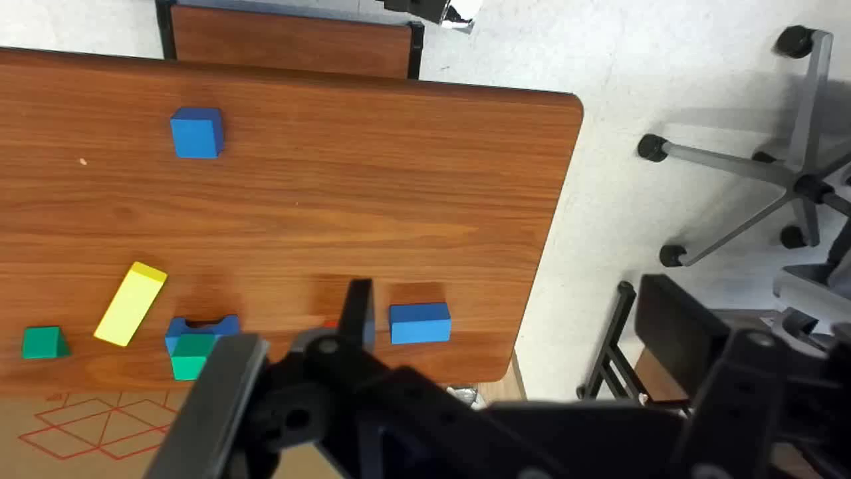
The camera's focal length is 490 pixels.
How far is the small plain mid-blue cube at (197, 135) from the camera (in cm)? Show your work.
Real size ≈ 3.6 cm
Edge pixels: (197, 108), (197, 158)
Apparent size = 158 - 108 = 50 px
Depth = focal length · real size / apparent size = 490 · 3.6 / 50 = 35.3 cm
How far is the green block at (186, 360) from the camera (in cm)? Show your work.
Real size ≈ 4.9 cm
Edge pixels: (177, 380), (200, 333)
Apparent size = √((200 - 177)² + (380 - 333)²) = 52 px
Depth = focal length · real size / apparent size = 490 · 4.9 / 52 = 46.2 cm
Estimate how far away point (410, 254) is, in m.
0.467
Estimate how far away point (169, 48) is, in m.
0.991
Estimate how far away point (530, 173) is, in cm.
43.3
